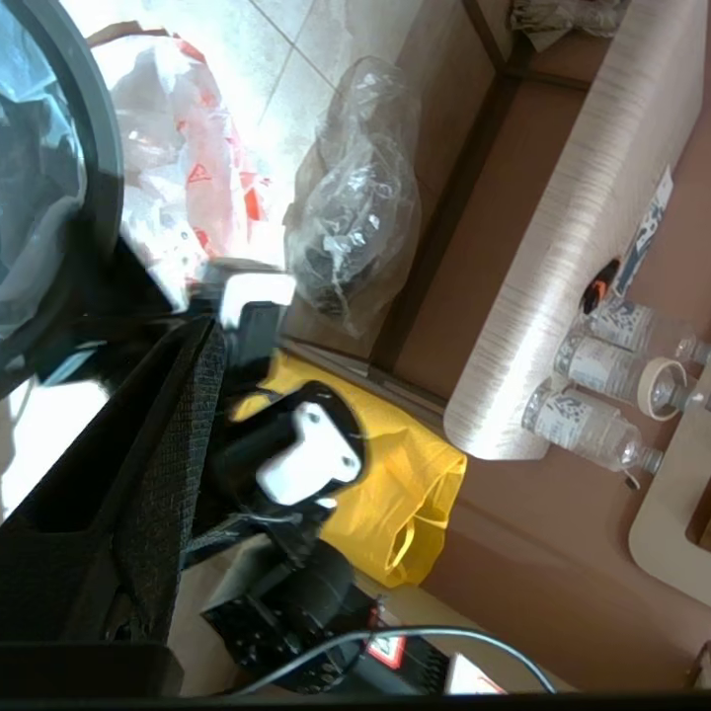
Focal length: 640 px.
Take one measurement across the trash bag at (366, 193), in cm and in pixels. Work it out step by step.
Real size ≈ 36.2 cm
Edges: (326, 316), (404, 80)
Size in the image = √((404 − 326)² + (316 − 80)²) = 249 px
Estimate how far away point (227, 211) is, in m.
0.52
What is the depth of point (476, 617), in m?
1.09
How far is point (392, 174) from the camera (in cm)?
85.4
